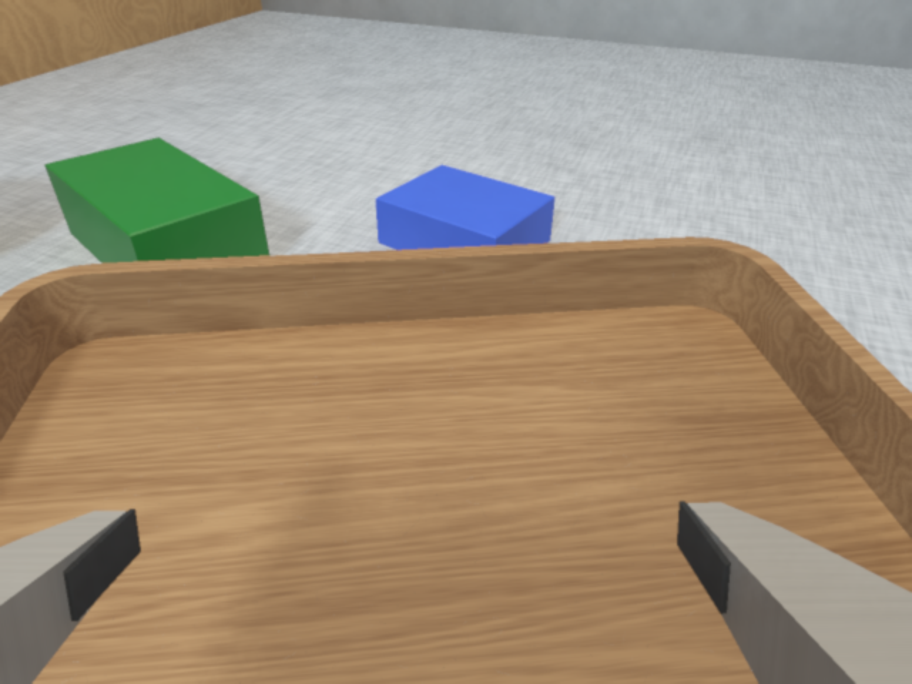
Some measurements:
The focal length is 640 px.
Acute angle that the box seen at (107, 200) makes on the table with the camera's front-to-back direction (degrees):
45
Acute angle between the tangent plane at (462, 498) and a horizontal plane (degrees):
0
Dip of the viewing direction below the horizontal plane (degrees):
37
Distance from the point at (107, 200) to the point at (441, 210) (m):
0.17
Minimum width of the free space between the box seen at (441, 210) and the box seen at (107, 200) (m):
0.06
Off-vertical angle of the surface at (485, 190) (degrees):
90
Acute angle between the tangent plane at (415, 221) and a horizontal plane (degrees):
90
